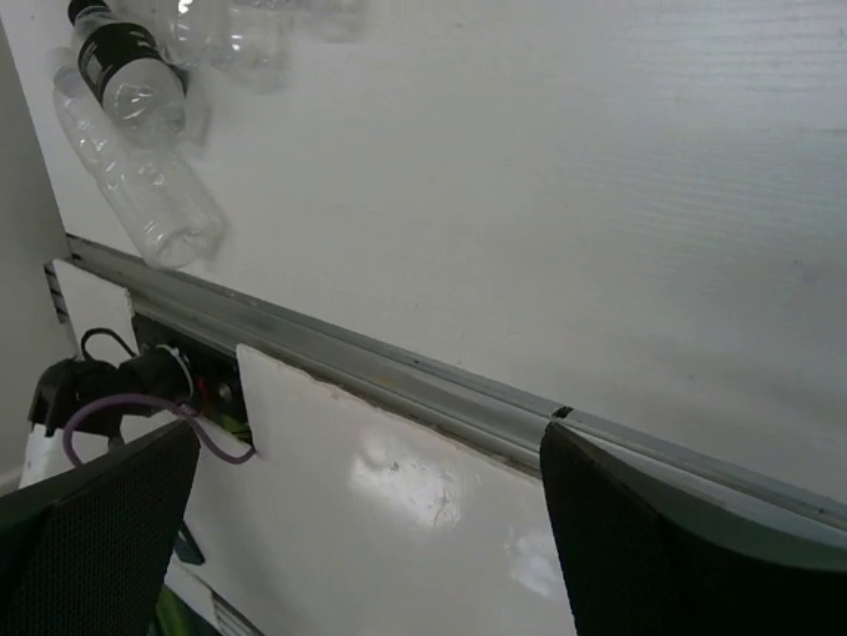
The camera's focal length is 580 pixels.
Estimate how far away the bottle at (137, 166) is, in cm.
47.5
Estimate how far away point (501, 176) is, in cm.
30.6
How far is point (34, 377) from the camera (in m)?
0.82
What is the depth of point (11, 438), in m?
0.82
